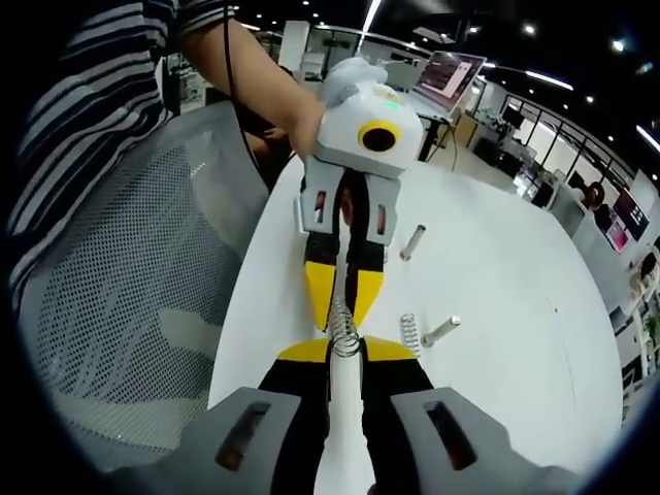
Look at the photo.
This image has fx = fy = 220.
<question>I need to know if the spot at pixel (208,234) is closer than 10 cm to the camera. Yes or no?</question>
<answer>no</answer>
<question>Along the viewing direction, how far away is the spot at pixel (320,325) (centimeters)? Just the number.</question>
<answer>14.1</answer>
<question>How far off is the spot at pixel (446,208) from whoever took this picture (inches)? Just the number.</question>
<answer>16.7</answer>
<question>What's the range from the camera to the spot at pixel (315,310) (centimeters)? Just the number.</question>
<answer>14.2</answer>
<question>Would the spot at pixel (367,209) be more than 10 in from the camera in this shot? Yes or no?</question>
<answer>no</answer>
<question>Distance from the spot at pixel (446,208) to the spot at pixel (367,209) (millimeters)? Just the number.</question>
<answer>329</answer>
